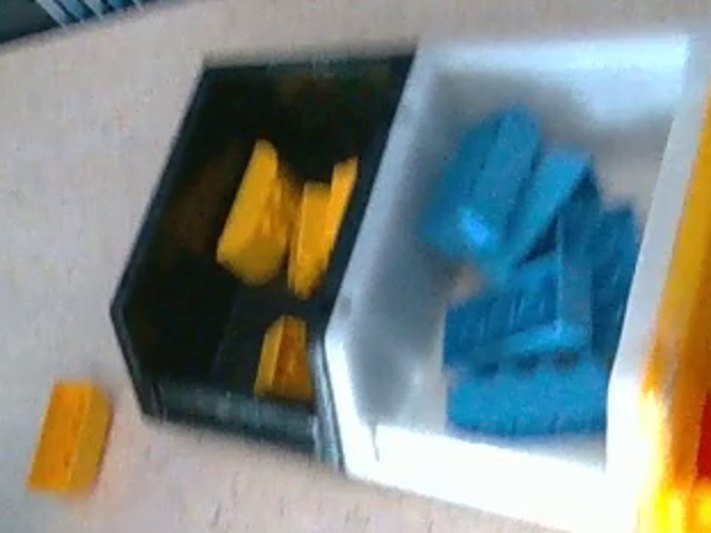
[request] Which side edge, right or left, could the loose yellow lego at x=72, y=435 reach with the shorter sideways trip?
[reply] Left.
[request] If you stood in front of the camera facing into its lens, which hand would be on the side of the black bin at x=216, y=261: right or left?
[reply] Right.
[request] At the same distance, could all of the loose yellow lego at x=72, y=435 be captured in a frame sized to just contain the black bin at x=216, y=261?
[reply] Yes.
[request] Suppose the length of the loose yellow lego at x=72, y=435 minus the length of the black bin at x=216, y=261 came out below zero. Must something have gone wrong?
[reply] No.
